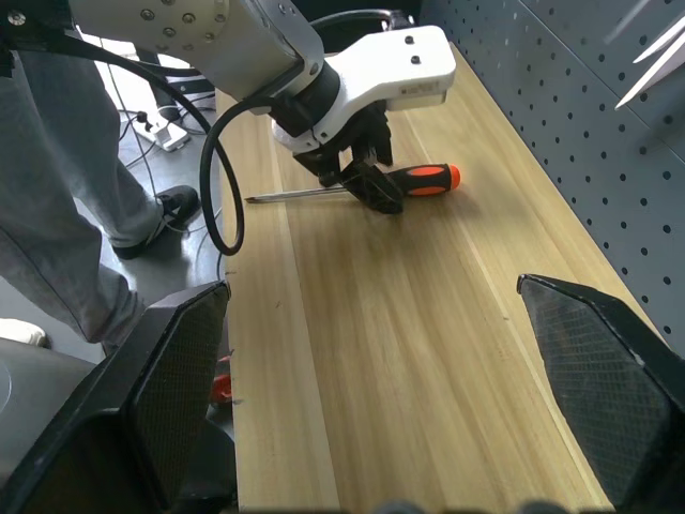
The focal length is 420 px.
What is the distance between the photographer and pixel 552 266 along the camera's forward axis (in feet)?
1.07

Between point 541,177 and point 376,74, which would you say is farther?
point 541,177

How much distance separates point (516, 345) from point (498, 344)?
0.041 feet

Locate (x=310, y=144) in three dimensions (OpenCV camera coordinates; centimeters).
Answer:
(-1.8, -7.6, 28.6)

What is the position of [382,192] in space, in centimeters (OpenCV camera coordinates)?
(3.5, -5.0, 33.0)

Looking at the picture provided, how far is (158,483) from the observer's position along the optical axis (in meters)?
0.07

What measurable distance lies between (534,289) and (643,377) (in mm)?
38

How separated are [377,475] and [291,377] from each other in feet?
0.25

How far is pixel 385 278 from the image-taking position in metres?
0.32

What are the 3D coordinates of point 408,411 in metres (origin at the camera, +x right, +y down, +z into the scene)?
(0.044, 0.095, 0.259)

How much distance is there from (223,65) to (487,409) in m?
0.26

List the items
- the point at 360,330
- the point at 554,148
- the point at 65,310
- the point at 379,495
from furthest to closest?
the point at 65,310 → the point at 554,148 → the point at 360,330 → the point at 379,495

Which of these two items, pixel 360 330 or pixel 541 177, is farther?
pixel 541 177

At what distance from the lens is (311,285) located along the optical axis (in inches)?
12.32

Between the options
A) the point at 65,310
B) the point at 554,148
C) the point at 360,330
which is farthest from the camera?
the point at 65,310

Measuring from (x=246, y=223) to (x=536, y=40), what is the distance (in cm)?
30.5

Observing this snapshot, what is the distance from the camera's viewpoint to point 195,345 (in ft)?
0.27

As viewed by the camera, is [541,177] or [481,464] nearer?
[481,464]

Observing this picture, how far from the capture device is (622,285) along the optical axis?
0.32 m

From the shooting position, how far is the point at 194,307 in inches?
3.26

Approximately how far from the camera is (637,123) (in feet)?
0.94

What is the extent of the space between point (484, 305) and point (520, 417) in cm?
7.8

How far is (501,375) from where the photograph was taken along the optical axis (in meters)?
0.27
